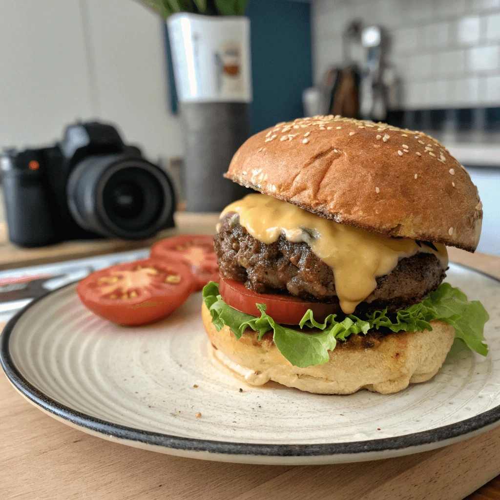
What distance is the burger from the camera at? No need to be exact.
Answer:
Approximately 12 in
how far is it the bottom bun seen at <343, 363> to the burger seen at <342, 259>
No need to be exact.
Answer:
Approximately 2 in
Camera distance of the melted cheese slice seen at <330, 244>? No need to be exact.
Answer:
Approximately 12 in
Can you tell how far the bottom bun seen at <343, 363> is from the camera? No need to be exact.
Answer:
Approximately 12 in
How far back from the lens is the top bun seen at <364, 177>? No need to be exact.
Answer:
Approximately 12 in
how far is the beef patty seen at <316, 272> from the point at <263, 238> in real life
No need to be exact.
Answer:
Approximately 1 in
